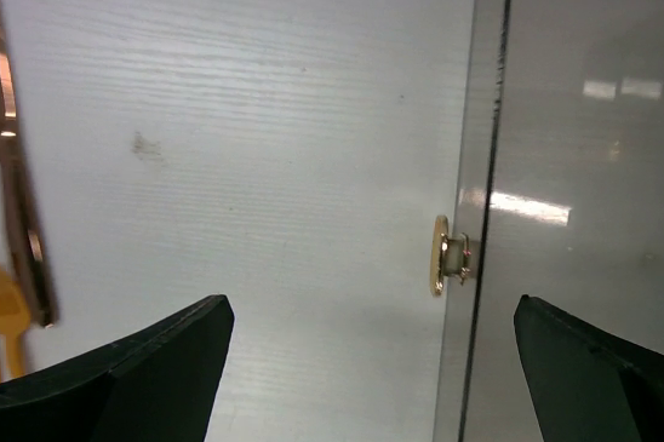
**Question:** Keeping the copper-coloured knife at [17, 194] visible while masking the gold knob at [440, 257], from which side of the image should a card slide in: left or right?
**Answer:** right

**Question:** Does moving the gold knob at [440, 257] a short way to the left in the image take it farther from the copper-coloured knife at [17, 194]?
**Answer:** no

